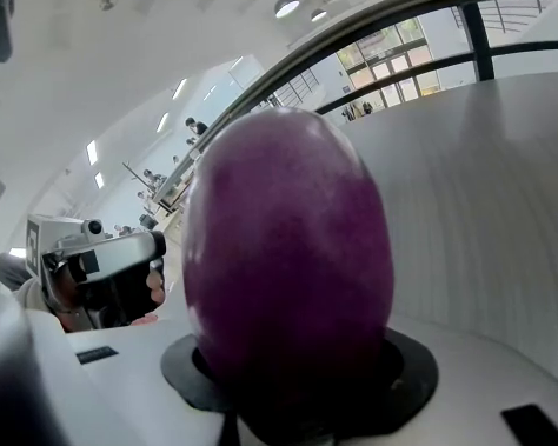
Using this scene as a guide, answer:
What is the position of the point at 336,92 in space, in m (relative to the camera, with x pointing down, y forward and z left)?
(-5.278, 5.893, -2.194)

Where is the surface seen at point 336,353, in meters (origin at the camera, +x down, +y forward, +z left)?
(0.065, 0.074, -0.026)

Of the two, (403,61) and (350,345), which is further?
(403,61)

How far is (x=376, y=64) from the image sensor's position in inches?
175.13

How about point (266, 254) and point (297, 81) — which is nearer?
point (266, 254)

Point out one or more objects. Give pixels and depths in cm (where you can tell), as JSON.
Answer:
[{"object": "eggplant", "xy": [289, 251], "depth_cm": 6.9}, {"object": "grey round table", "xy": [532, 228]}]

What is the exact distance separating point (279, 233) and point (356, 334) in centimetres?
6.3

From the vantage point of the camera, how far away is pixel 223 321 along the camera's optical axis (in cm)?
7.6

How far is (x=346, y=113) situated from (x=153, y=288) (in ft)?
25.187

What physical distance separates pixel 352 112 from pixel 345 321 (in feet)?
25.309

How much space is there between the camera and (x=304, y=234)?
0.225 ft

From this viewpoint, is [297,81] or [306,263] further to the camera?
[297,81]

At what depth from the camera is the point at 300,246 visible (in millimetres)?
69

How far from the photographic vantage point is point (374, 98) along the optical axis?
17.294 ft

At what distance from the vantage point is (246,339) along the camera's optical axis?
74 millimetres

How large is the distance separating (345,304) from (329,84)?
812.4 centimetres

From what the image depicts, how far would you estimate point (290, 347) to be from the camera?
72 mm

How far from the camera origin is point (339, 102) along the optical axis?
0.523m
